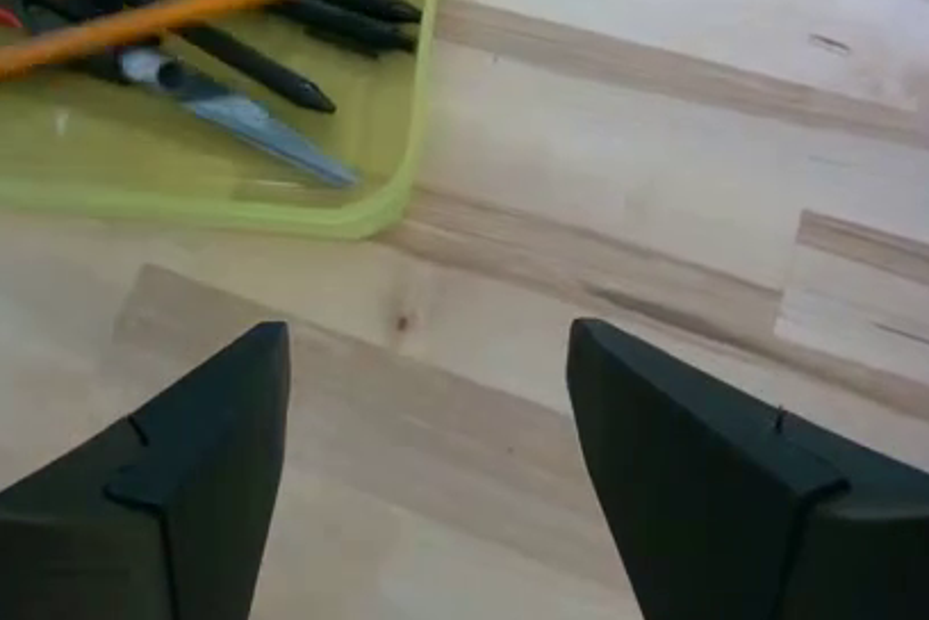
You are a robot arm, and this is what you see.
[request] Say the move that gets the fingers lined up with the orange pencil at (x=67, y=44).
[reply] Left by 12.5 centimeters, then up by 2.7 centimeters
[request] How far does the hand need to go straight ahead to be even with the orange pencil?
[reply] 18.3 centimeters
